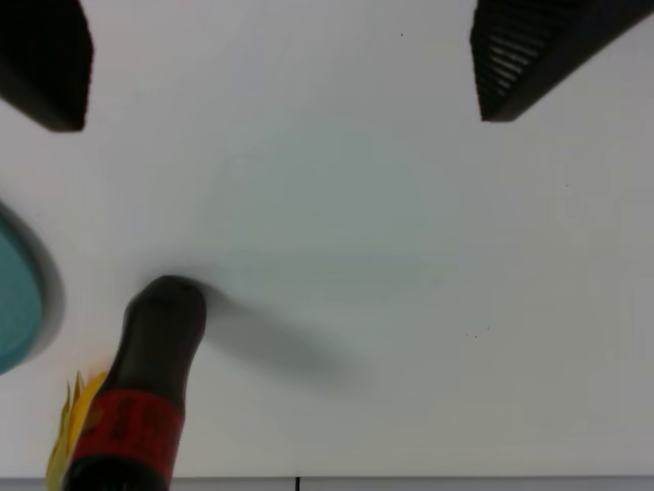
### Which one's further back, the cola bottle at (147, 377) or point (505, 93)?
Probably the cola bottle at (147, 377).

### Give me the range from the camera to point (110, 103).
Maybe 327 mm.

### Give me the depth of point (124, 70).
315 mm.

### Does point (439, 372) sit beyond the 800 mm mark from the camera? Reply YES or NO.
NO

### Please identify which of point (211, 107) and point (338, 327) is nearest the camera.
Point (211, 107) is closer.

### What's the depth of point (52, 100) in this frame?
Roughly 84 mm from the viewpoint.

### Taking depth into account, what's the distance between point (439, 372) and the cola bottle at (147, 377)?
Close to 262 mm.

